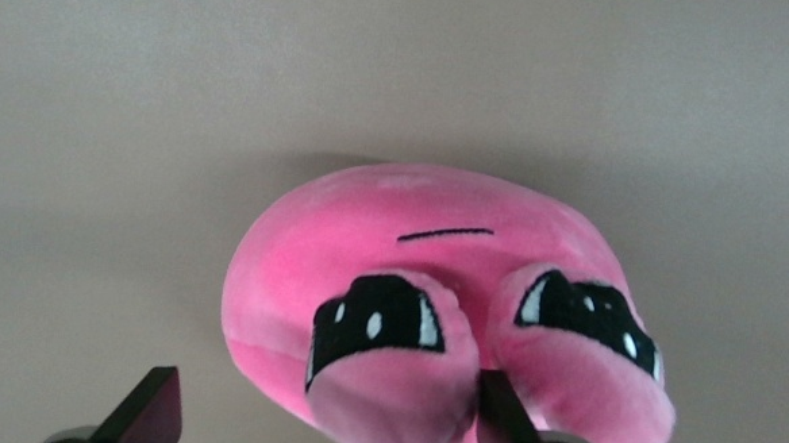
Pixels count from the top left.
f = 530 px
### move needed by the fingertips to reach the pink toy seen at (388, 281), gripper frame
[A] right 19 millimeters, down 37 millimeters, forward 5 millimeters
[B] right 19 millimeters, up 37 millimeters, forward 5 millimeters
[B]

